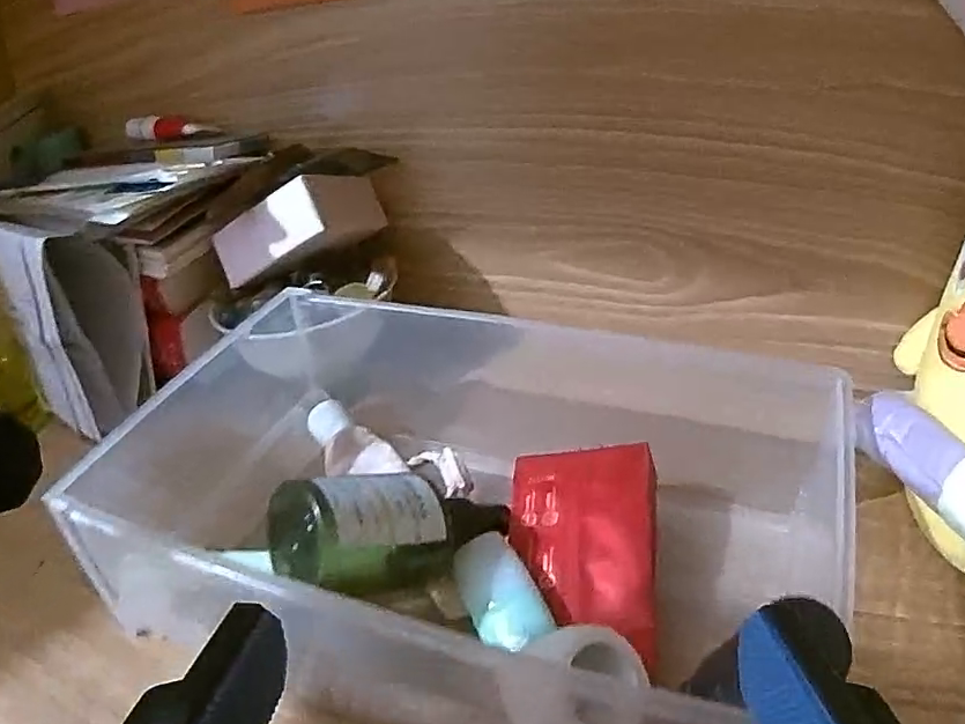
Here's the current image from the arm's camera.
Between the tape roll at (562,717) and the red packet at (580,530), which is further from where the shot was taken?
1) the red packet 2) the tape roll
1)
Could a parallel gripper set to 0.09 m close around the dark green bottle at (356,534)?
1) Yes 2) No
1)
Guess how far the dark green bottle at (356,534) is from the lens.
1) 0.456 m 2) 0.217 m
2)
